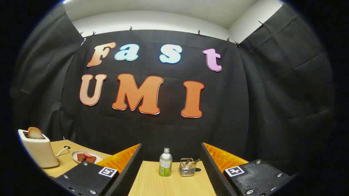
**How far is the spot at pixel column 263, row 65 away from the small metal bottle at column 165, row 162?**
Roughly 113.3 cm.

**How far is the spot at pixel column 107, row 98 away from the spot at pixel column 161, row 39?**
Roughly 84.7 cm.

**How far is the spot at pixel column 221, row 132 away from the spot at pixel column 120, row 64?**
Roughly 110.9 cm.

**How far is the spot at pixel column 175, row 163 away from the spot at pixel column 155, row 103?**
Roughly 52.2 cm.

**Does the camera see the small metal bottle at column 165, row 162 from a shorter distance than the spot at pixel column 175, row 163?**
Yes.

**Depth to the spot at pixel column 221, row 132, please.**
Roughly 82.6 cm.

